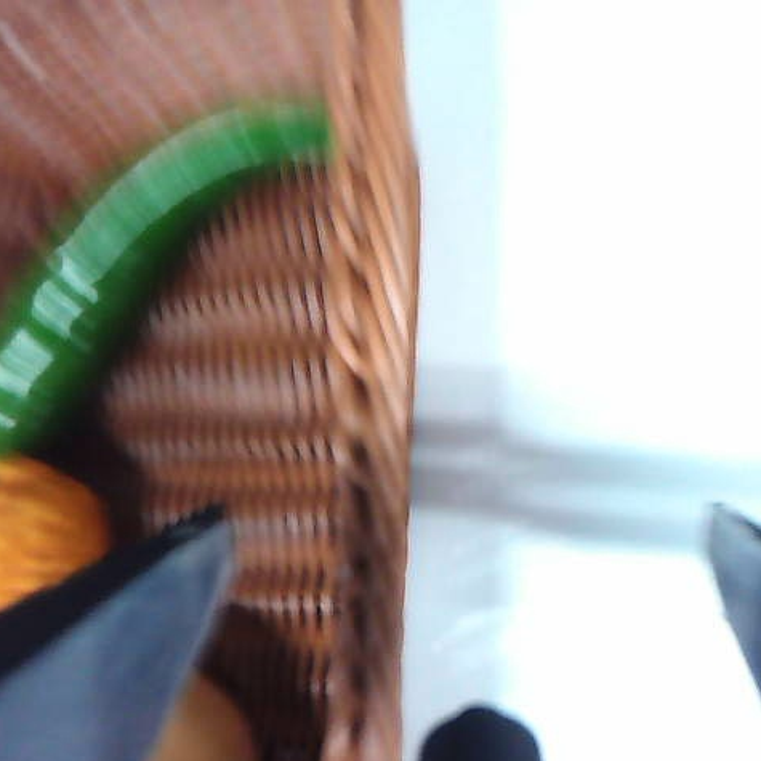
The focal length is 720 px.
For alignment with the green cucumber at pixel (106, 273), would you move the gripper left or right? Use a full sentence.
The side of the gripper that the green cucumber at pixel (106, 273) is on is the left.
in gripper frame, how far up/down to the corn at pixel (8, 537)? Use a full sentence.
For the arm to point straight at the corn at pixel (8, 537), its up/down shift in the gripper frame is 1.3 inches down.
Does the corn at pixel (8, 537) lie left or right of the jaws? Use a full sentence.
From the hand's current position, the corn at pixel (8, 537) is to the left.
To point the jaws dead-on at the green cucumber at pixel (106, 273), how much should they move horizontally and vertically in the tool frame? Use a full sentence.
The in-plane displacement from the gripper axis to the green cucumber at pixel (106, 273) amounts to 4.1 inches to the left and 1.0 inches up.
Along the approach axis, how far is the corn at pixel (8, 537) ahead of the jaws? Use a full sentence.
Along the tool axis, the corn at pixel (8, 537) sits beyond the tool tip by 2.2 inches.
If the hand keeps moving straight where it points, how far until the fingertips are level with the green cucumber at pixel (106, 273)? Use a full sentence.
The forward offset of the green cucumber at pixel (106, 273) from the gripper's fingertips along the gripper's pointing direction is 4.0 inches.
